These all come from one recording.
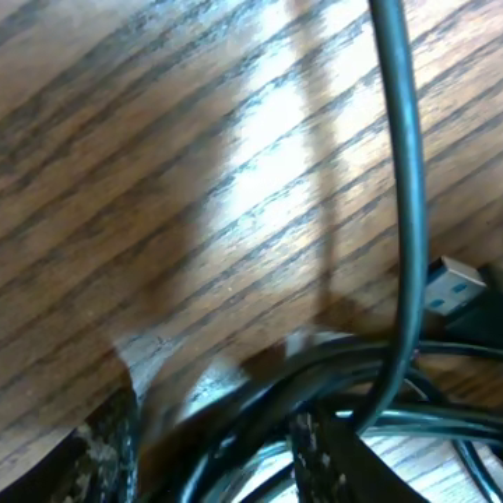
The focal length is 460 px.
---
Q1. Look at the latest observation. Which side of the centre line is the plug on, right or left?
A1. right

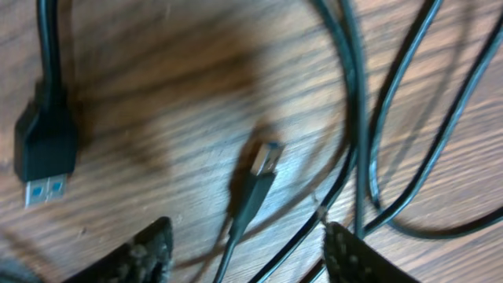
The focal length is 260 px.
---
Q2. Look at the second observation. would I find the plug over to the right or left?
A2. left

